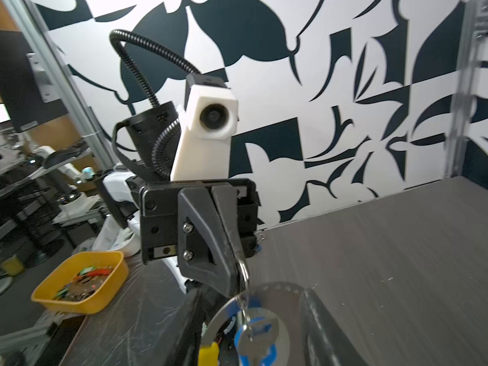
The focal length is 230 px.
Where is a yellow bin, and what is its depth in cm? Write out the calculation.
Position in the image: (109, 258)
Opposite edges: (41, 282), (123, 282)
Size in pixels = 123 - 41 = 82 px
True size: about 25.1 cm
Distance = focal length * true size / size in pixels = 230 * 25.1 / 82 = 70.4 cm
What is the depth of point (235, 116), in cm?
17.1
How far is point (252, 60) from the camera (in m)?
0.584
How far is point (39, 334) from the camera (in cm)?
58.0
